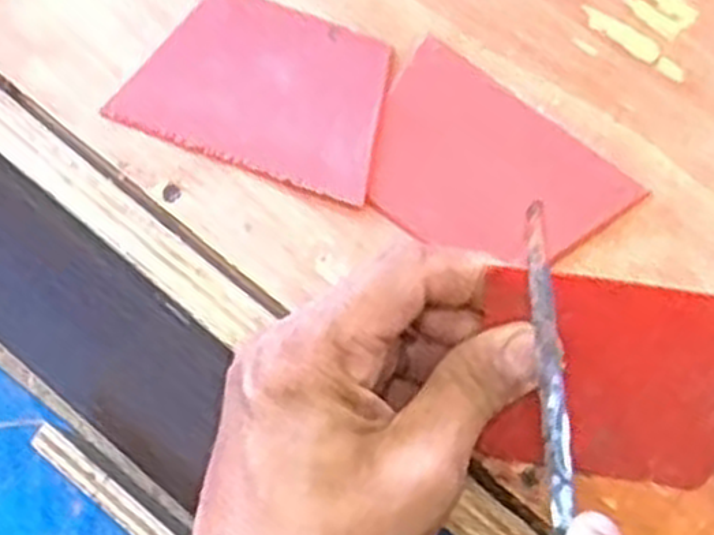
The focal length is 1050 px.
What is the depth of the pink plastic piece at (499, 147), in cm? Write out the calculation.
Opposite edges: (397, 74), (608, 225)
Physical size ≈ 10.4 cm
Size in pixels = √((608 − 397)² + (225 − 74)²) = 259 px
Depth = focal length × physical size / size in pixels = 1050 × 10.4 / 259 = 42.2 cm
